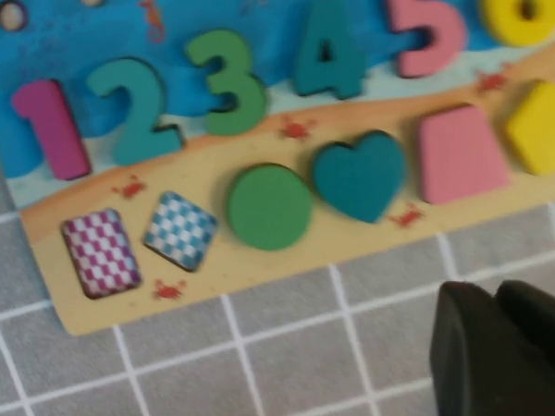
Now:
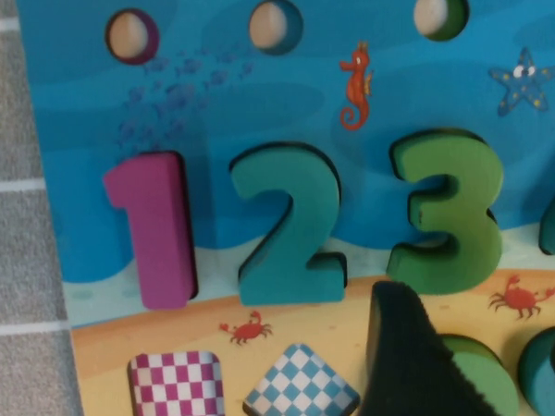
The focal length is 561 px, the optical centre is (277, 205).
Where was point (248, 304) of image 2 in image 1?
[122, 165]
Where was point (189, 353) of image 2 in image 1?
[100, 215]
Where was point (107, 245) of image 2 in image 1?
[27, 149]
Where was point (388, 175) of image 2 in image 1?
[188, 66]
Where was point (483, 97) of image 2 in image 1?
[230, 5]
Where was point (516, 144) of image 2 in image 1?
[259, 30]
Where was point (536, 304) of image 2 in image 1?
[307, 131]
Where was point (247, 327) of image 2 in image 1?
[130, 187]
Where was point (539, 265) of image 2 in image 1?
[300, 105]
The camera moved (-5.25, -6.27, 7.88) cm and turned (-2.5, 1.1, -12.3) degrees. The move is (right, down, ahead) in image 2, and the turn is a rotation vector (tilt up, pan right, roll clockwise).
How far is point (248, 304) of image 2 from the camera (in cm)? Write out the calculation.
Same point in image 1: (122, 165)
Lens distortion: small
Without the rotation = (122, 165) rotated by (2.5, -1.1, 12.3) degrees = (124, 107)
Disparity in y = 107 − 304 = -197 px
Pixels from centre = 107 − 205 = -98 px
Depth = (focal length × move down − pixels from centre × move ahead) ÷ disparity = (561 × (-6.27) − (-98) × 7.88) ÷ (-197) = (-3517.47 − (-772.24)) ÷ (-197) = -2745.23 ÷ (-197) = 13.9 cm
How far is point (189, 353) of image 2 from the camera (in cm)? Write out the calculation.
Same point in image 1: (100, 215)
Lens distortion: small
Without the rotation = (100, 215) rotated by (2.5, -1.1, 12.3) degrees = (92, 151)
Disparity in y = 151 − 353 = -202 px
Pixels from centre = 151 − 205 = -54 px
Depth = (focal length × move down − pixels from centre × move ahead) ÷ disparity = (561 × (-6.27) − (-54) × 7.88) ÷ (-202) = (-3517.47 − (-425.52)) ÷ (-202) = -3091.95 ÷ (-202) = 15.3 cm
